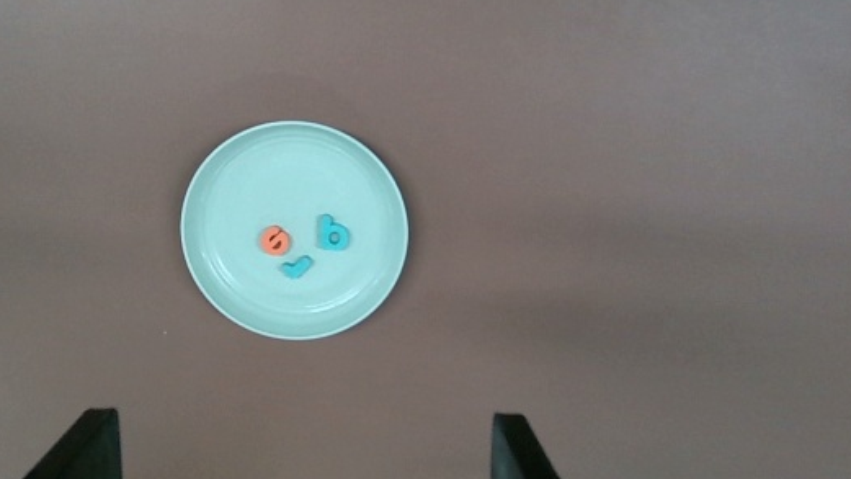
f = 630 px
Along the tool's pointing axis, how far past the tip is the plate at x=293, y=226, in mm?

About 409 millimetres.

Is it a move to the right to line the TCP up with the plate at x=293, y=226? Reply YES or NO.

NO.

